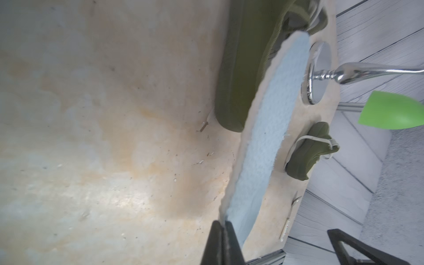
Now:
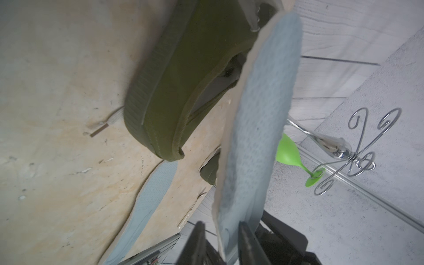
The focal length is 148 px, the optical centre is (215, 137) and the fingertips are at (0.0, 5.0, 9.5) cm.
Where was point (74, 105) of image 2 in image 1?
[189, 111]
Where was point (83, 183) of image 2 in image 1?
[201, 173]
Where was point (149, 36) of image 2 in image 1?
[218, 49]
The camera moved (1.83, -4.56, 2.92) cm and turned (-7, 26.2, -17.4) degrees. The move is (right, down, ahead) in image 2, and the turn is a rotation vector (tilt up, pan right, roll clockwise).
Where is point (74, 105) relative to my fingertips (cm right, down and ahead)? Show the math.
Match in image 1: (189, 111)
Lens distortion: small
Without the rotation = (189, 111) rotated by (7, -26.2, 17.4) degrees = (121, 64)
Disparity in x = 121 − 74 = 47 px
Pixels from centre = 121 − 215 = -94 px
Depth = (focal length × move right − pixels from centre × move ahead) ÷ disparity = (148 × 1.83 − (-94) × 2.92) ÷ 47 = (270.84 − (-274.48)) ÷ 47 = 545.32 ÷ 47 = 11.6 cm
Right of the camera = (x − centre x) × depth ÷ focal length = (74 − 215) × 11.6 ÷ 148 = -11.1 cm
Down from the camera = (y − centre y) × depth ÷ focal length = (105 − 137) × 11.6 ÷ 148 = -2.5 cm
Offset = (right, down, depth) − fingertips = (-11.1, -2.5, 11.6) − (0.0, 5.0, 9.5) = (-11.1, -7.5, 2.1) cm
Between the fingers? no
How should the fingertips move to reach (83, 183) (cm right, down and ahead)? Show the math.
Match in image 1: (201, 173)
Lens distortion: small
Without the rotation = (201, 173) rotated by (7, -26.2, 17.4) degrees = (116, 141)
Disparity in y = 141 − 183 = -42 px
Pixels from centre = 141 − 137 = 4 px
Depth = (focal length × move down − pixels from centre × move ahead) ÷ disparity = (148 × (-4.56) − 4 × 2.92) ÷ (-42) = (-674.88 − 11.68) ÷ (-42) = -686.56 ÷ (-42) = 16.3 cm
Right of the camera ≈ -14.5 cm
Down from the camera ≈ 4.7 cm
Offset = (right, down, depth) − fingertips = (-14.5, 4.7, 16.3) − (0.0, 5.0, 9.5) = (-14.5, -0.3, 6.8) cm
Between the fingers? no
